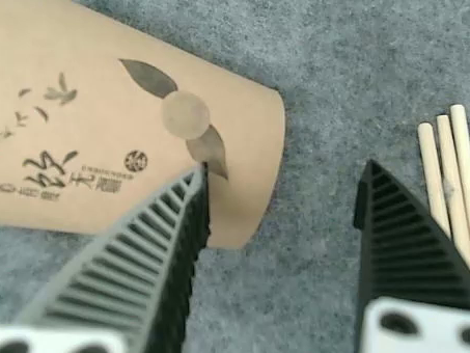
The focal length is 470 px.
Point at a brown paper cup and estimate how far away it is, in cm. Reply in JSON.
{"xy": [67, 113], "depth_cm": 12.1}
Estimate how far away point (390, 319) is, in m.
0.078
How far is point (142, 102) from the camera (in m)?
0.131
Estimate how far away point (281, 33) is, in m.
0.201
